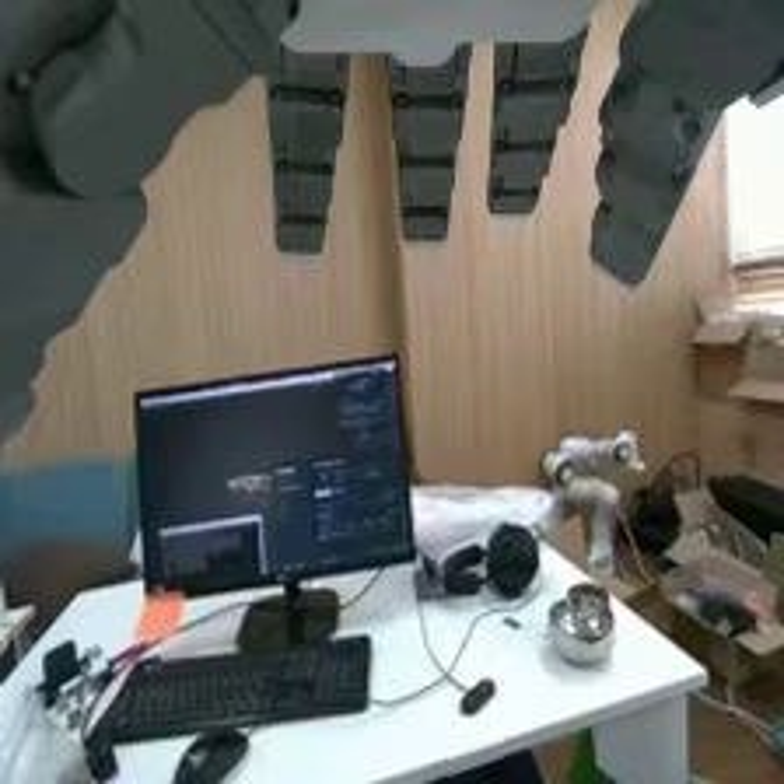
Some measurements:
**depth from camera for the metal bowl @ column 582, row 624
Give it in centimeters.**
It's 81.3 centimetres away.

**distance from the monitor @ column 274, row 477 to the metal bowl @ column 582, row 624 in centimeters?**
I get 61.1 centimetres.

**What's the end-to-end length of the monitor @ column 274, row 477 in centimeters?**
About 52.6 centimetres, I think.

